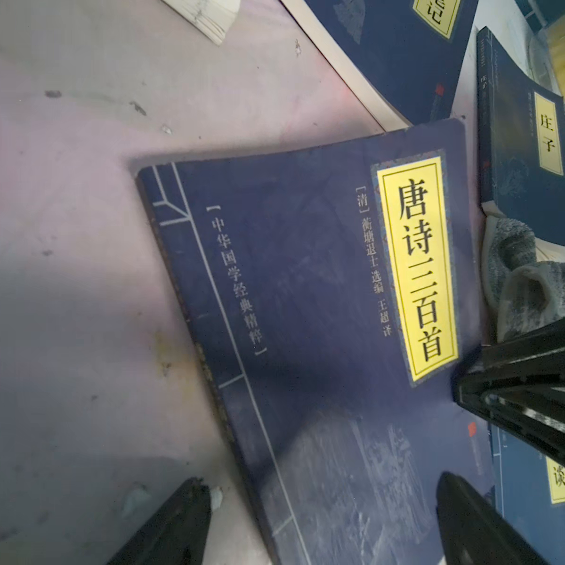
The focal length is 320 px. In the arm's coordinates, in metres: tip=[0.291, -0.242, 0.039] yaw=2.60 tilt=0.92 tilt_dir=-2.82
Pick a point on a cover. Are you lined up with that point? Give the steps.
Cover: at (326, 513)
Spot straight below the gripper: (283, 465)
Error right in the picture: about 0.020 m
Error up in the picture: about -0.020 m
Picture right, in the arm's axes = (cos(yaw), sin(yaw)) = (cos(2.60), sin(2.60)) = (-0.857, 0.516)
Picture up, in the arm's axes = (-sin(yaw), cos(yaw)) = (-0.516, -0.857)
Move = error right * picture right + error up * picture up = 0.020 * (-0.857, 0.516) + (-0.020) * (-0.516, -0.857) = (-0.007, 0.027) m
New position = tip + move = (0.291, -0.242) + (-0.007, 0.027) = (0.284, -0.215) m
Length of the move = sqrt((-0.007)^2 + 0.027^2) = 0.028 m
Lined up (within 0.02 m)? 0.028 >= 0.02, so no
